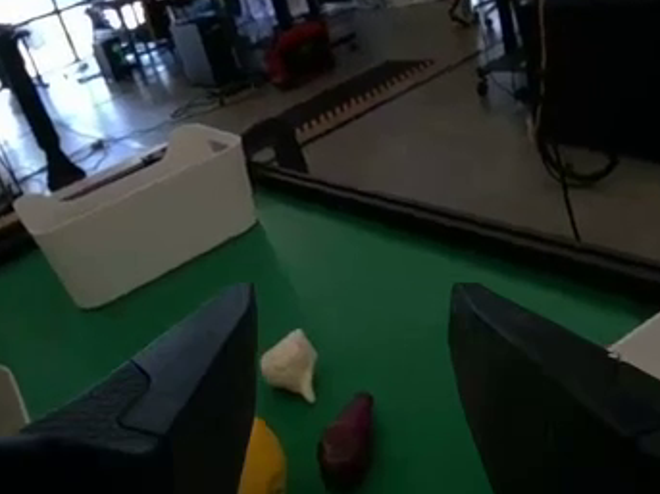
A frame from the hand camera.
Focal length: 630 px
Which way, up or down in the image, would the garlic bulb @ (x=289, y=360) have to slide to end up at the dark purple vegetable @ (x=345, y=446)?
down
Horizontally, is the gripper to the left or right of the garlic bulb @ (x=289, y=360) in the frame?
right
